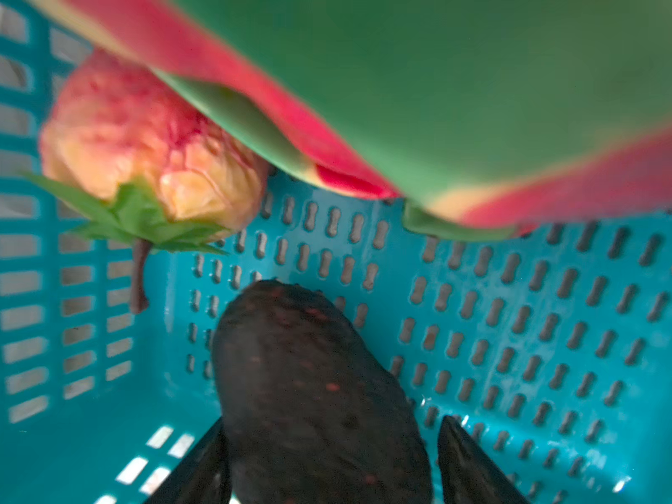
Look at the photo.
Check whether the distance from the camera to the dark avocado at 312,383 is below 2 inches. True or false?
Answer:
false
the depth at the spot at pixel 11,154 in inches?
Answer:
The camera is 3.1 inches from the spot at pixel 11,154.
the depth at the spot at pixel 245,267 in inches?
Answer:
Looks like 4.7 inches.
